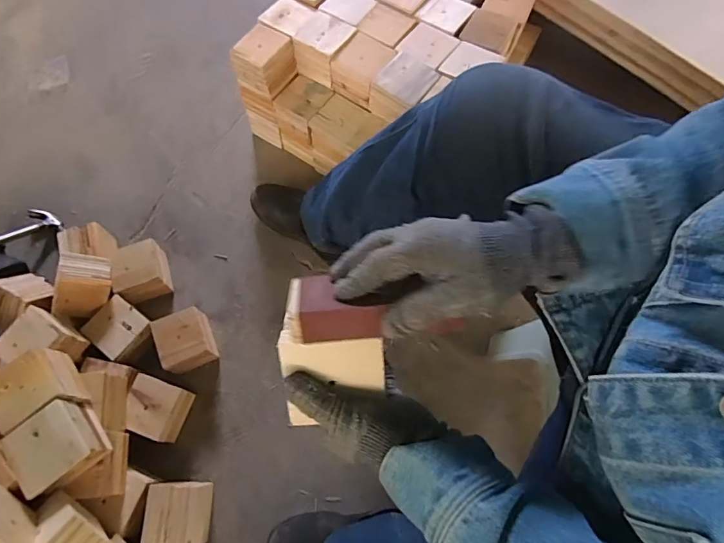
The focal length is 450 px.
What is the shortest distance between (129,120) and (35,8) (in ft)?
1.817

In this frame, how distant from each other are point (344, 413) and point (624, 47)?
1.016 metres

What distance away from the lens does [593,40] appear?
1.034 metres

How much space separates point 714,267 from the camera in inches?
9.52

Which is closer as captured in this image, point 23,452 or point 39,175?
point 23,452

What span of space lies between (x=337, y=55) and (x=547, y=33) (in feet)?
1.778

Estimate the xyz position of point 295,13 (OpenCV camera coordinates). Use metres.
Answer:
(-0.137, -0.520, 0.907)

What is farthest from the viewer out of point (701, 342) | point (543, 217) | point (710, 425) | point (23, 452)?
point (23, 452)

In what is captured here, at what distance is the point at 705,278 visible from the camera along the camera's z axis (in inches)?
9.67

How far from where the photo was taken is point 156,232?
986 mm

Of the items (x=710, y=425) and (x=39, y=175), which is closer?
(x=710, y=425)

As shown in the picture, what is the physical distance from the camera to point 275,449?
827mm

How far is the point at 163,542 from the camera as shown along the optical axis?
2.292 feet

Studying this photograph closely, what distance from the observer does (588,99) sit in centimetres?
52.6

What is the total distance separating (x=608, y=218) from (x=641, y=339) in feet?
0.369

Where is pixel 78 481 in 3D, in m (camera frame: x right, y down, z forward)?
(-0.430, 0.317, 0.656)

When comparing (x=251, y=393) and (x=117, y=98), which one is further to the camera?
(x=117, y=98)

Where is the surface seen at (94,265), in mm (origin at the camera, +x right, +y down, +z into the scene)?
(-518, -12, 841)

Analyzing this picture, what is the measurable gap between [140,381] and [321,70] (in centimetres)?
68.9

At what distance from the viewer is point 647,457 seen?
0.238 meters

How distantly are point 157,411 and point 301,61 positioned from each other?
730 millimetres

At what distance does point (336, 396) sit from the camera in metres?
0.407

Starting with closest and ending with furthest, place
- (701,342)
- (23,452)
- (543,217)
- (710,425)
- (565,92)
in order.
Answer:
(710,425) < (701,342) < (543,217) < (565,92) < (23,452)
